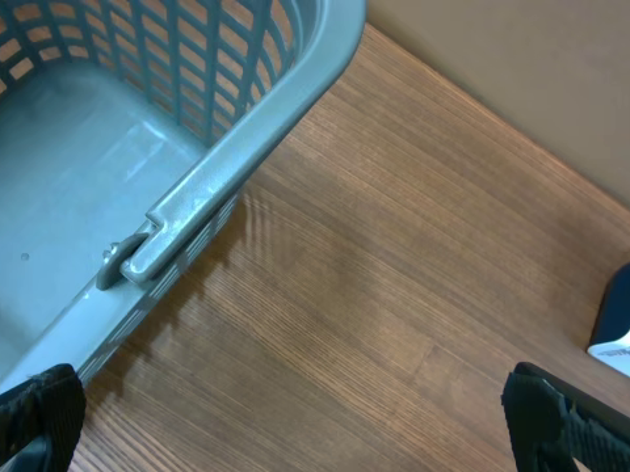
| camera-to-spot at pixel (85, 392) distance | 36.5 cm |
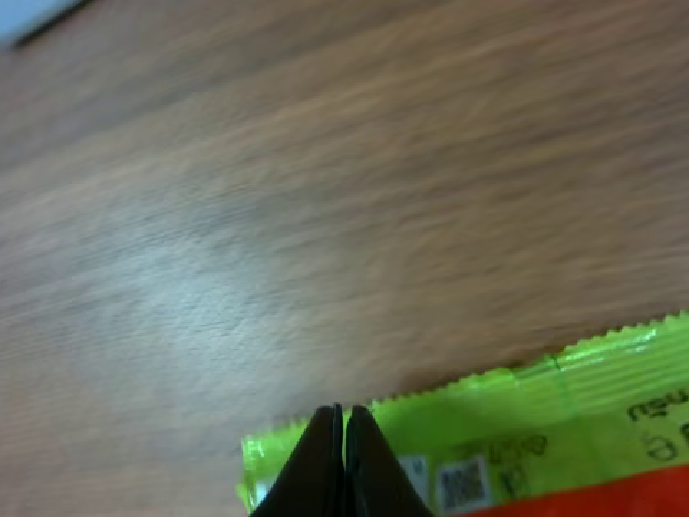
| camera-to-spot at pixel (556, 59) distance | 10.7 cm |
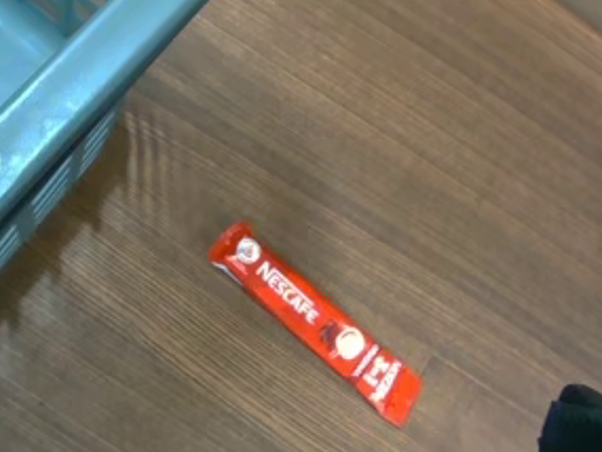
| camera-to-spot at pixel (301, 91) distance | 46.9 cm |
